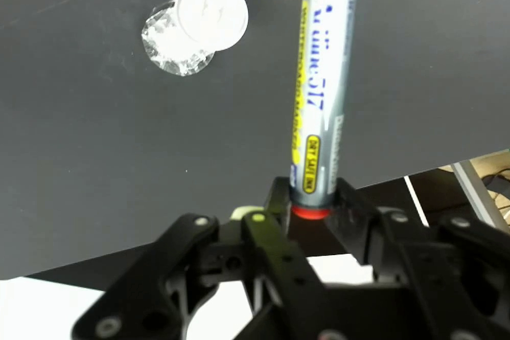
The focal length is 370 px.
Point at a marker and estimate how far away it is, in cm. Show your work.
Position in the image: (323, 84)
Opposite edges: (296, 92), (344, 97)
Apparent size = √((344 − 296)² + (97 − 92)²) = 48 px
Actual size ≈ 1.8 cm
Depth = focal length × actual size ÷ apparent size = 370 × 1.8 ÷ 48 = 13.9 cm
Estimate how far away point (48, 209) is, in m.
0.599
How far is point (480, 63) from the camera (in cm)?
40.0
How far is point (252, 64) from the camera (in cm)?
41.0
